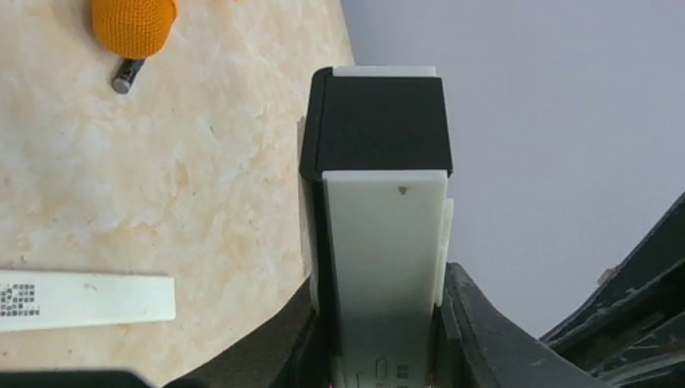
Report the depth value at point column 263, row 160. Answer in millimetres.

Its depth is about 530 millimetres.

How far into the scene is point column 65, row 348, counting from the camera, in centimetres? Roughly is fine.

That's 31 centimetres.

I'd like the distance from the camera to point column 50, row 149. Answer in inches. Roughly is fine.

Looks like 13 inches.

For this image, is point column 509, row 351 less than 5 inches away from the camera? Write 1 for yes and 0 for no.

1

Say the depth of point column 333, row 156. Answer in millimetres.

88 millimetres from the camera.

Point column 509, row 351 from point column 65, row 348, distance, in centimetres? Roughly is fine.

Just about 28 centimetres.

